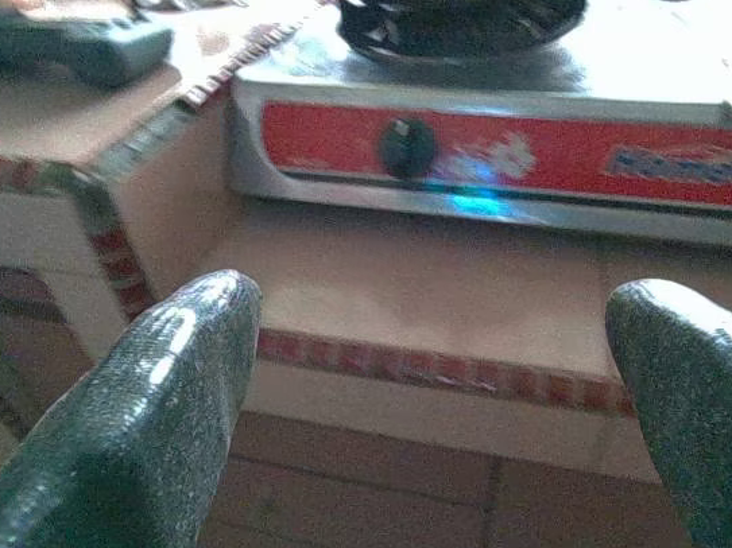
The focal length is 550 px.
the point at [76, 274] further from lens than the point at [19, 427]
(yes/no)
no
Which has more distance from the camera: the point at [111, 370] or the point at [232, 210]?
point at [232, 210]
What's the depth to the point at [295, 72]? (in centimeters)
38.8
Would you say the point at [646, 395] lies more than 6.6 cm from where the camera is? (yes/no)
yes
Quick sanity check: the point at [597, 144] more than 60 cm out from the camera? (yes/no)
no
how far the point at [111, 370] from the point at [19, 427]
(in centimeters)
65.0
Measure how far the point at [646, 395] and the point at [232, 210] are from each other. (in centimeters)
36.2
